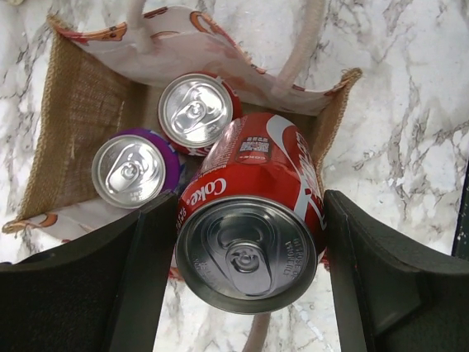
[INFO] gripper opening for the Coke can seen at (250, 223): 5.6 cm.
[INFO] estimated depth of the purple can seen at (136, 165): 23.6 cm.
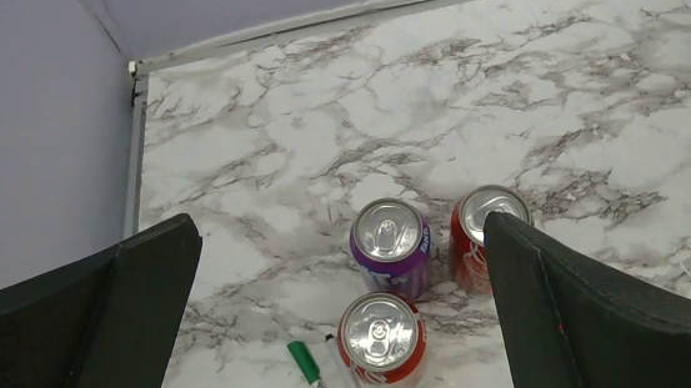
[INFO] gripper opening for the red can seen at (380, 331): 6.1 cm.
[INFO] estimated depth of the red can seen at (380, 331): 34.2 cm.
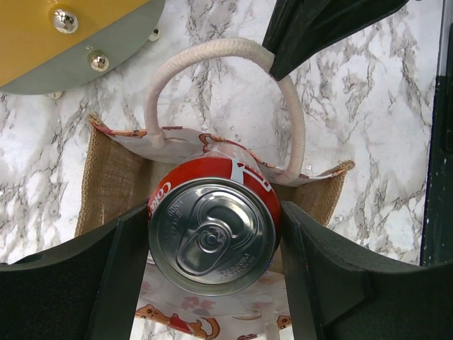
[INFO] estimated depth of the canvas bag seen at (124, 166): 27.9 cm.
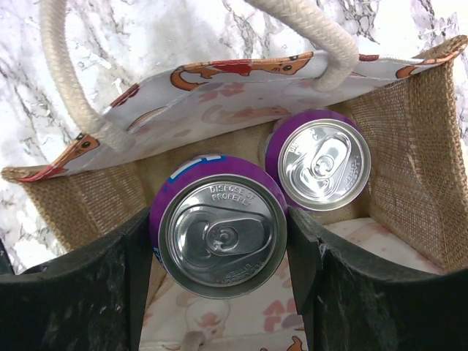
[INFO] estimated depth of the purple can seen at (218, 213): 11.9 cm.
